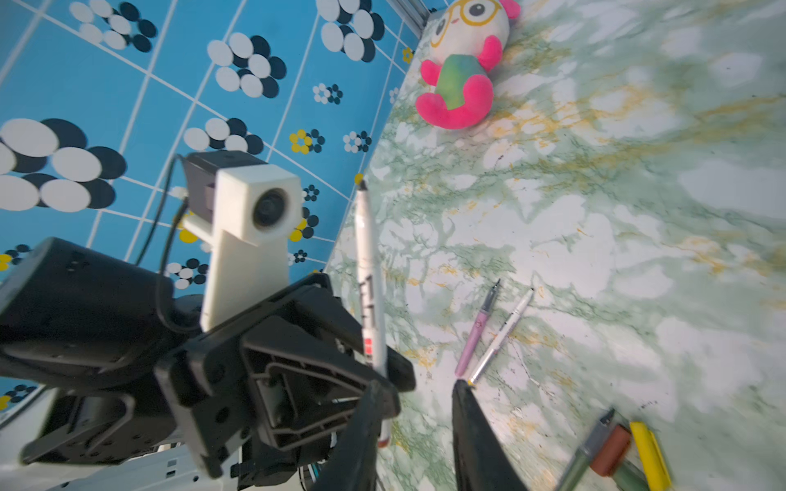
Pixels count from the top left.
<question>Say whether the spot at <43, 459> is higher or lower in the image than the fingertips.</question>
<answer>lower</answer>
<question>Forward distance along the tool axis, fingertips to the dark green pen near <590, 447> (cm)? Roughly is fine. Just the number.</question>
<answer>7</answer>
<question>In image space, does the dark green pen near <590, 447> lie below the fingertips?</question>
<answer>yes</answer>
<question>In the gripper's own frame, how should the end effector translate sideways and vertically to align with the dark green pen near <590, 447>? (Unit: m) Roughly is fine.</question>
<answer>0.15 to the right, 0.17 down</answer>
